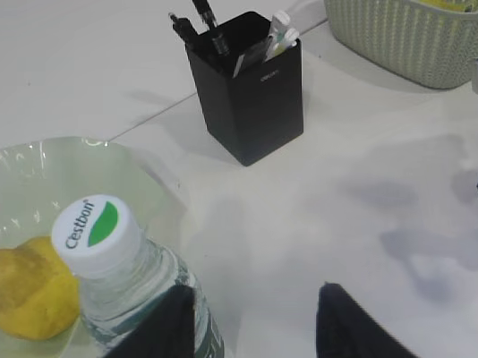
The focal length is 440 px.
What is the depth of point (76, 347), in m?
0.336
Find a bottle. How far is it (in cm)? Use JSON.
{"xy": [123, 270], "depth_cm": 18.3}
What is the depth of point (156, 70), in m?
0.553
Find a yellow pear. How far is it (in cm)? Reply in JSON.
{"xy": [29, 288], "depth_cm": 29.8}
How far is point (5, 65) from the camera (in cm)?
60.4
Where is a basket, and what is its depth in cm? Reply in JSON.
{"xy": [430, 45], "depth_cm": 41.7}
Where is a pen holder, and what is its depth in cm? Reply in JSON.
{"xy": [252, 114], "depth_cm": 38.7}
